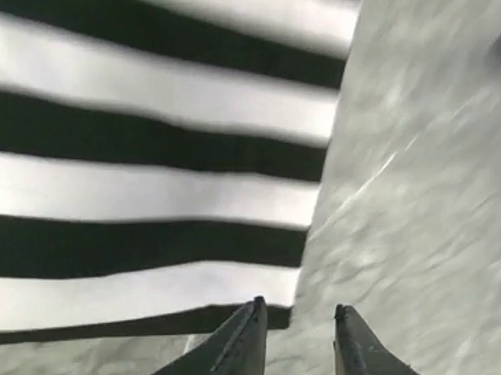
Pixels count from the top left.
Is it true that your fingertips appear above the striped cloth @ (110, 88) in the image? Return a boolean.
False
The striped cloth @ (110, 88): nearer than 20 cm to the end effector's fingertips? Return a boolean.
True
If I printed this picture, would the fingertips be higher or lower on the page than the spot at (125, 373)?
Higher
